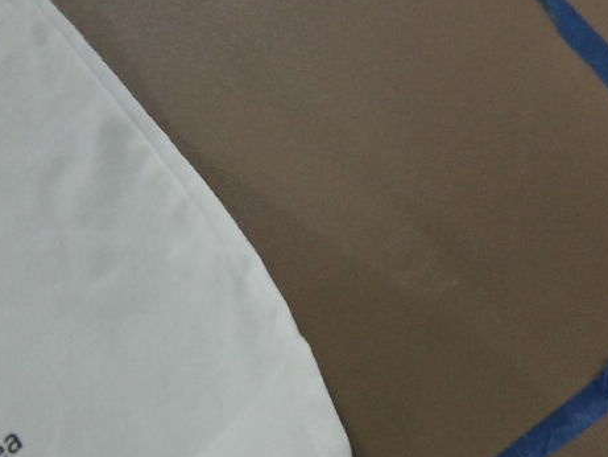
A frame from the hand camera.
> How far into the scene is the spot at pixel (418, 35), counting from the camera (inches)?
around 8.6 inches
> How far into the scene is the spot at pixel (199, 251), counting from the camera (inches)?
around 8.0 inches
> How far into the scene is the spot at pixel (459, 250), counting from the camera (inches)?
around 8.1 inches
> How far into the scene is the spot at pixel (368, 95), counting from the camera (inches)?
around 8.5 inches
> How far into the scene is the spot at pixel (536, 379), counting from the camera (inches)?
around 7.8 inches
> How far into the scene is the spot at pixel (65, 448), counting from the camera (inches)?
around 7.8 inches
